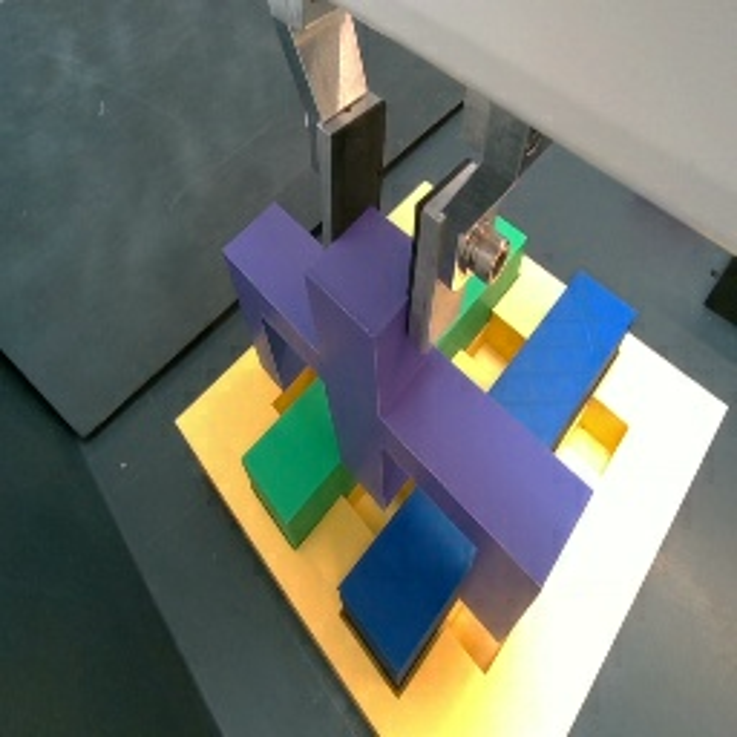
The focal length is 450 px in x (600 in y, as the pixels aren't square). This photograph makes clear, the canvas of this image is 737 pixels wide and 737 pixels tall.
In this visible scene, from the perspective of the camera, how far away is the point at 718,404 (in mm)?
257

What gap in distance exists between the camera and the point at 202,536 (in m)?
0.295

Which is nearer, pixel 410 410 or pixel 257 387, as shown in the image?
pixel 410 410

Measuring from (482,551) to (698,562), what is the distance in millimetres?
199

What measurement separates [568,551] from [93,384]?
32.2 cm

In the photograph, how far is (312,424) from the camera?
0.234m

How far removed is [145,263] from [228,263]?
16.2 centimetres

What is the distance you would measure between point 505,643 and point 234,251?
0.187 metres

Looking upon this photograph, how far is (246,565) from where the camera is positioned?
0.934ft

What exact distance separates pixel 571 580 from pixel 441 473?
109 millimetres

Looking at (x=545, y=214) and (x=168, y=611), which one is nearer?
(x=168, y=611)

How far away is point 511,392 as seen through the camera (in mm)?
237

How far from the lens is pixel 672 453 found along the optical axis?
0.245 m

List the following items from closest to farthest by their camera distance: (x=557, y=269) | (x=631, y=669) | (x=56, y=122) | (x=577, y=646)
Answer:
(x=577, y=646) < (x=631, y=669) < (x=56, y=122) < (x=557, y=269)

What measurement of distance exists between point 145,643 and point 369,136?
0.232 metres

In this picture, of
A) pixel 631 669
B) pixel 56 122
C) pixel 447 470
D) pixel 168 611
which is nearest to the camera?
pixel 447 470

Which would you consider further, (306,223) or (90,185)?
(306,223)

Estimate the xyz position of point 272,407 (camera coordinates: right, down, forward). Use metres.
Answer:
(-0.053, 0.016, 0.274)

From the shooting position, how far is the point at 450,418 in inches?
6.57

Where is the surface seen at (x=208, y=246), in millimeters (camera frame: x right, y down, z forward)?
(-121, -76, 361)

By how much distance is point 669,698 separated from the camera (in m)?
0.241

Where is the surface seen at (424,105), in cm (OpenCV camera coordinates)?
(6.6, -20.4, 45.9)

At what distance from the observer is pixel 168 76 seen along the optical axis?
0.341m
